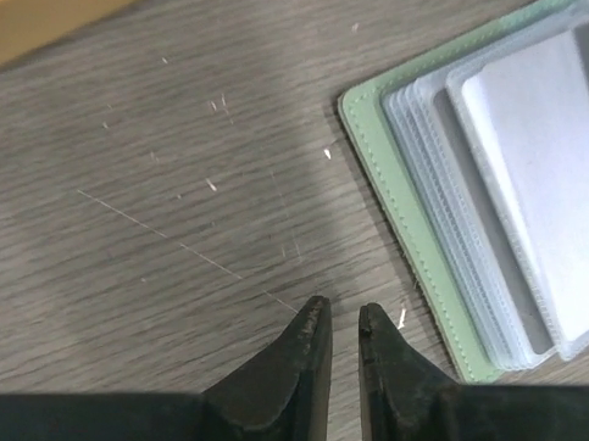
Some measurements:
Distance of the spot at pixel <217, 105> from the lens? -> 15.1 cm.
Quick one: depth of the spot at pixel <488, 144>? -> It's roughly 13.9 cm from the lens.
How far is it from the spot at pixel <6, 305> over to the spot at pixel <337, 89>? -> They're about 10.9 cm apart.
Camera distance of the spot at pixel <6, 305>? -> Depth: 15.0 cm.
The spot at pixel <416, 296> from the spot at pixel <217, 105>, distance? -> My estimate is 8.4 cm.
